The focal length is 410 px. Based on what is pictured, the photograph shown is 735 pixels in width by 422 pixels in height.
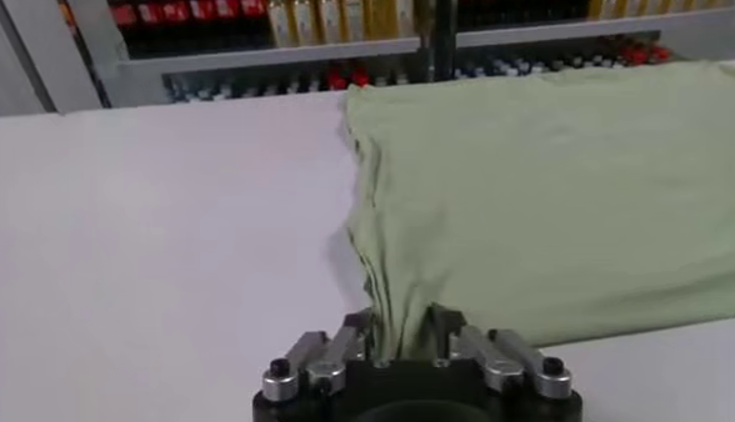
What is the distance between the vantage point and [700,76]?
1.751 ft

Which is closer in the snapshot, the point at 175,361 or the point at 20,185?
the point at 175,361

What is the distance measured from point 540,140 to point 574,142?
0.113ft

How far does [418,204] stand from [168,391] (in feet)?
0.73

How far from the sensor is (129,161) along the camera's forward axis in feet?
1.49

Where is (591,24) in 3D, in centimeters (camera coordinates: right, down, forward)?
(67.5, -56.0, 121.4)

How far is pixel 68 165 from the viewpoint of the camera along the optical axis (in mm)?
456

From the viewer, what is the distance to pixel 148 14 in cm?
115.9

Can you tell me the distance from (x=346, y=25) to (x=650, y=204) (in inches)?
42.04

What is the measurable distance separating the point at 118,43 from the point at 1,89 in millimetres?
878

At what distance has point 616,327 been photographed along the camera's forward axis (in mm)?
242

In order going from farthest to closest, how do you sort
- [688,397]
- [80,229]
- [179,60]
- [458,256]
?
[179,60]
[80,229]
[458,256]
[688,397]

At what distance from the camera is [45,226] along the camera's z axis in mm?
362

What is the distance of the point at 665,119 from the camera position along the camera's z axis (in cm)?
45.5

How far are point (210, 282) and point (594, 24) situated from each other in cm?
136.3

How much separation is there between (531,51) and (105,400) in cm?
161.9

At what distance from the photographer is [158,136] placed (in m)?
0.50

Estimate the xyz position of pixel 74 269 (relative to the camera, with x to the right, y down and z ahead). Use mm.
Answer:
(-218, 43, 310)

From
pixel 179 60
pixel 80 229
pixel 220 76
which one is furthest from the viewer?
pixel 220 76

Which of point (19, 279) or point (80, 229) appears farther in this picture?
point (80, 229)

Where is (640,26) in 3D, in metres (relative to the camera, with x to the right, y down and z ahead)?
(0.832, -0.560, 1.222)

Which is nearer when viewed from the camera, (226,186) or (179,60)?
(226,186)

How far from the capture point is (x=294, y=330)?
0.25m
